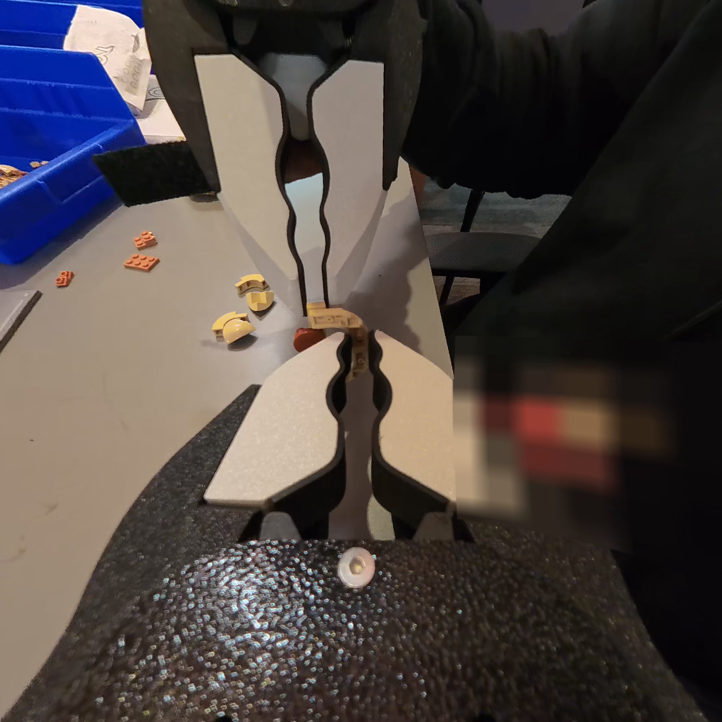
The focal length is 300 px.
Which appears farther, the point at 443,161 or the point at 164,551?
the point at 443,161

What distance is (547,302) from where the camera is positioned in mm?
250

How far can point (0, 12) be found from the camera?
1.334ft

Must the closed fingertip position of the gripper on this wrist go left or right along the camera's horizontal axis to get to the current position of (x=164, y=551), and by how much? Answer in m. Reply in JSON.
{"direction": "left", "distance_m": 0.034}

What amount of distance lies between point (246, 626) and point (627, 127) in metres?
0.322

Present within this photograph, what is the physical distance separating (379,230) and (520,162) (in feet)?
0.464

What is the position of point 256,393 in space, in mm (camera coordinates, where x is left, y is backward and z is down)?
(32, -91, 10)

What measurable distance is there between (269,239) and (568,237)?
242 millimetres

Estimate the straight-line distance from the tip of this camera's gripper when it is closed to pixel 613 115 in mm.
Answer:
295

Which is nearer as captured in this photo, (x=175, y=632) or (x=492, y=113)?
(x=175, y=632)

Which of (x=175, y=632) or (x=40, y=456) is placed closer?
(x=175, y=632)

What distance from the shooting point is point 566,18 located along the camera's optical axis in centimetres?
53.0

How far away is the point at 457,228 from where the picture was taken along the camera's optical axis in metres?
1.724

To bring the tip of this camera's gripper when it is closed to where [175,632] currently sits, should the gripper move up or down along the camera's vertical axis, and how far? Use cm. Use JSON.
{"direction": "down", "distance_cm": 4.9}

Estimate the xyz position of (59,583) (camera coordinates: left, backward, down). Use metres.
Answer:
(0.138, -0.138, 0.102)

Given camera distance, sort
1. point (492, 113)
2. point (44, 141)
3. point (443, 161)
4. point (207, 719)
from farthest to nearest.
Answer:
point (44, 141)
point (443, 161)
point (492, 113)
point (207, 719)

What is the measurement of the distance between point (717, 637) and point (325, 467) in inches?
8.93

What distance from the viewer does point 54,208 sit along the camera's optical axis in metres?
0.271

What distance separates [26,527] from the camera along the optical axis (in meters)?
0.151

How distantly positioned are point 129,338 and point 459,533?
25.3cm

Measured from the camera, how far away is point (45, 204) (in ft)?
0.862

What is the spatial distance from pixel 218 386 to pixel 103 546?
0.096 metres

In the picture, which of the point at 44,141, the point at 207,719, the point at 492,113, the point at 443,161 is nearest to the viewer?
the point at 207,719

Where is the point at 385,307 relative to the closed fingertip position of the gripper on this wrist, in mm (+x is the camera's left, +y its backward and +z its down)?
(-21, -101, -32)

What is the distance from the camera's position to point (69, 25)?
0.405 meters

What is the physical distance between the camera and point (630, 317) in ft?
0.615

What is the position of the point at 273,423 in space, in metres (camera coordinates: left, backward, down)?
(0.023, -0.081, 0.017)
